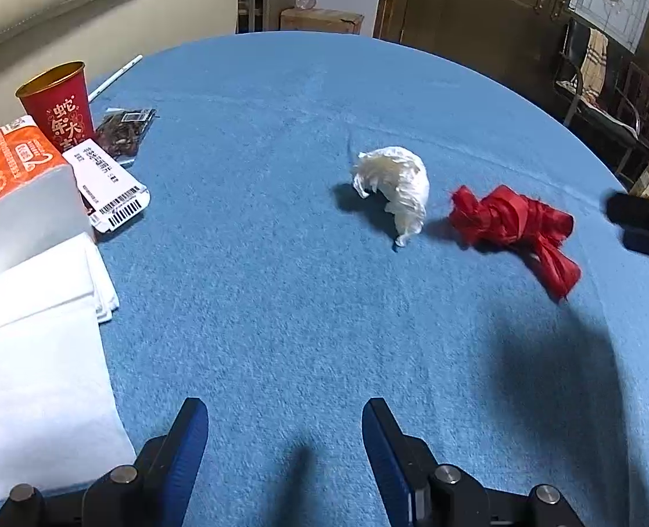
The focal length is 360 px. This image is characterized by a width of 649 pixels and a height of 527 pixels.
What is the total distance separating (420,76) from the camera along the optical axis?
48.2cm

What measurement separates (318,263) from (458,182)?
16.7cm

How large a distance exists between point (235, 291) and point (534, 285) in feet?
0.69

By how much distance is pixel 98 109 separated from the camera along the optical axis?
0.33m

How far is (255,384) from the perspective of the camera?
6.38 inches

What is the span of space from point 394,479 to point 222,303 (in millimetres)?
139

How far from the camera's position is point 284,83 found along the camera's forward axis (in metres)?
0.39

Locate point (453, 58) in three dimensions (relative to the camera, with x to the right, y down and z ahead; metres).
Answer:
(0.970, -1.520, 2.185)

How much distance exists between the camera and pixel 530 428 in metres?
0.17

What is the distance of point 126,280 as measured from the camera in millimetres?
189

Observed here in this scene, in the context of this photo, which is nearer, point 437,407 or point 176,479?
point 176,479

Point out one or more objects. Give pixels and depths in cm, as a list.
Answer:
- blue table (283, 323): 18.6 cm

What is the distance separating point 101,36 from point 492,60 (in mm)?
2595

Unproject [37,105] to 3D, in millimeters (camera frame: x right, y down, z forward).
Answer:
(-234, -149, 210)

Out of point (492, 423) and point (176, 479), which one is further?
point (492, 423)

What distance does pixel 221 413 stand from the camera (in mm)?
150

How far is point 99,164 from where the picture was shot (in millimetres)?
230

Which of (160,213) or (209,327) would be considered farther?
(160,213)
